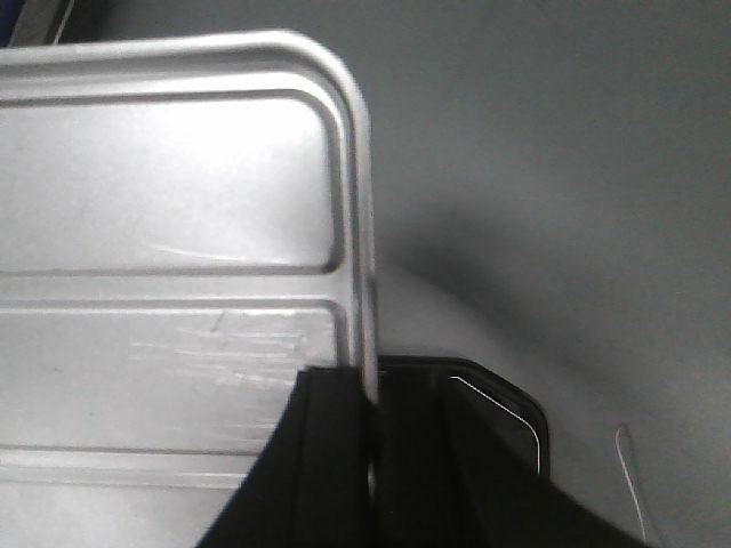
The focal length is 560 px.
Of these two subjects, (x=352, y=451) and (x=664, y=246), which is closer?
(x=352, y=451)

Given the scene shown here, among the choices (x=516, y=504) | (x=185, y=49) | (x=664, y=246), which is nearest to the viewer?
(x=516, y=504)

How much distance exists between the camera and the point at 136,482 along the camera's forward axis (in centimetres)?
13.4

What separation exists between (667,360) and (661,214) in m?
0.243

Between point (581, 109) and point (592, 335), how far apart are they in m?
0.380

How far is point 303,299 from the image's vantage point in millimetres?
122

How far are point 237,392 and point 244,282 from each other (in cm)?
2.5

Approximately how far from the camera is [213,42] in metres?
0.109

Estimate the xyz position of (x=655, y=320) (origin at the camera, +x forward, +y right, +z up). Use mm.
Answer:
(948, 485, -108)

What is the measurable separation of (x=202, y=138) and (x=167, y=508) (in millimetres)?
87

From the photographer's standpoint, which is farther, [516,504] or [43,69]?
[43,69]

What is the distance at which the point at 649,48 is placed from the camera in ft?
3.109

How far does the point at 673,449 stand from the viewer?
3.057 feet

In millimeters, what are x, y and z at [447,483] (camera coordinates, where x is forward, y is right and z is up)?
(80, 12, -32)

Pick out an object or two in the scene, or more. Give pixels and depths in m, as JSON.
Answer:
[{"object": "tray", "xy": [171, 206], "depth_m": 0.122}]

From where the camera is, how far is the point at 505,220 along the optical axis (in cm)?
97.2

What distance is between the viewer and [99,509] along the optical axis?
0.138 m

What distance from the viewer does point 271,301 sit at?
0.124 meters
